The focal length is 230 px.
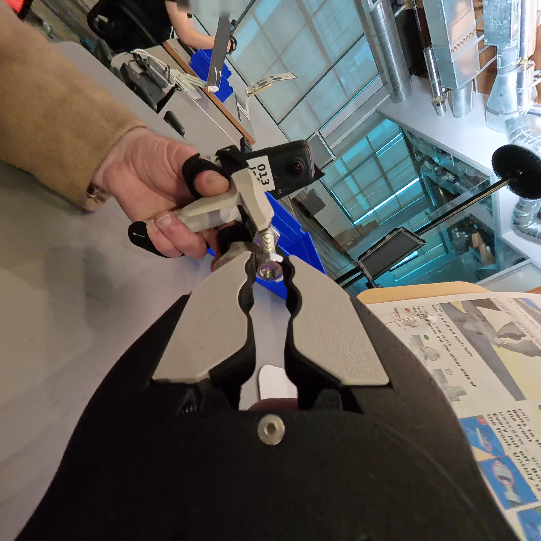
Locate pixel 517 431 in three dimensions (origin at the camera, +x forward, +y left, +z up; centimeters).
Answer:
(22.0, -23.9, -15.7)

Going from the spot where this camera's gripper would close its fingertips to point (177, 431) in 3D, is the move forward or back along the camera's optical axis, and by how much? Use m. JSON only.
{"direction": "back", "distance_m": 0.095}

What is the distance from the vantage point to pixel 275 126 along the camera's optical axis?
4.705 metres

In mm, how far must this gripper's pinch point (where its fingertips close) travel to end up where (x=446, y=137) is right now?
4380

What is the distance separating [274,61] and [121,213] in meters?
5.245

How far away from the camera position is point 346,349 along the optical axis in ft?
0.239

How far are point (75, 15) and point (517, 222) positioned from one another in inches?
210.51

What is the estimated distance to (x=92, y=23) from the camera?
1546 millimetres

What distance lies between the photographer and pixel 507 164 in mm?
1474

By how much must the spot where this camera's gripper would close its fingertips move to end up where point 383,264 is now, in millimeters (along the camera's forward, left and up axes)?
(1079, -609, 25)

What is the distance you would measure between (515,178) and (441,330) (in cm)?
187.8

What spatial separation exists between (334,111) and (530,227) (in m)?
3.898

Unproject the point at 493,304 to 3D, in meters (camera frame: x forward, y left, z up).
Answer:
(0.328, -0.322, -0.049)

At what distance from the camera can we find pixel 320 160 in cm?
184.0

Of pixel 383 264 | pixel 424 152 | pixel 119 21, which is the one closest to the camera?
pixel 383 264

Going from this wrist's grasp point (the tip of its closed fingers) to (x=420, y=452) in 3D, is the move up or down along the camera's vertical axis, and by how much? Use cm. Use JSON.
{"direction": "down", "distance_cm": 4.5}

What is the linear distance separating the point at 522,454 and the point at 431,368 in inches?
3.54

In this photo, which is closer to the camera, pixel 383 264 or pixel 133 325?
pixel 133 325

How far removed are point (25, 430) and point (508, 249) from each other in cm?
521.7

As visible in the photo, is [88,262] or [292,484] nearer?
[292,484]

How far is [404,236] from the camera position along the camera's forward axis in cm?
124.7

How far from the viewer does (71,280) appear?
211mm

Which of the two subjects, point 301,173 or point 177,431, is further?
point 301,173

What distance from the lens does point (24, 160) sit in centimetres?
19.4

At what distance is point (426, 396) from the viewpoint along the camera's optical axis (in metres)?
0.060

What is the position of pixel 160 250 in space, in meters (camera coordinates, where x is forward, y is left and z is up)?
(0.206, 0.100, 0.018)

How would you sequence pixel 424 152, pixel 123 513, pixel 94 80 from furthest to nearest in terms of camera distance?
1. pixel 424 152
2. pixel 94 80
3. pixel 123 513
